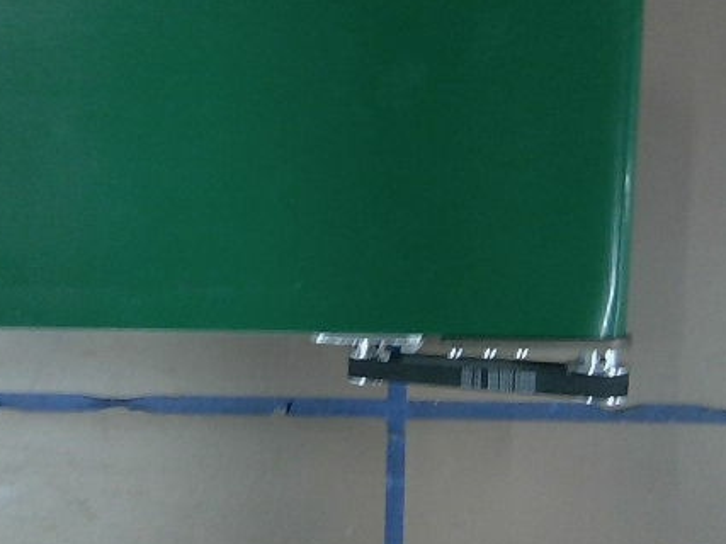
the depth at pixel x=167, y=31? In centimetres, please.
32.4 centimetres.
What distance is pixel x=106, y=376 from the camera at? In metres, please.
0.410 metres.
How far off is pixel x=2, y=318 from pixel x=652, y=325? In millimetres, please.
310 millimetres.
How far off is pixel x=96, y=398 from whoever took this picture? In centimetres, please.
41.1 centimetres.
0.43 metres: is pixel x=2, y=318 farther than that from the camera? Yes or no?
No.
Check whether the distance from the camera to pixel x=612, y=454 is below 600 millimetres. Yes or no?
Yes.
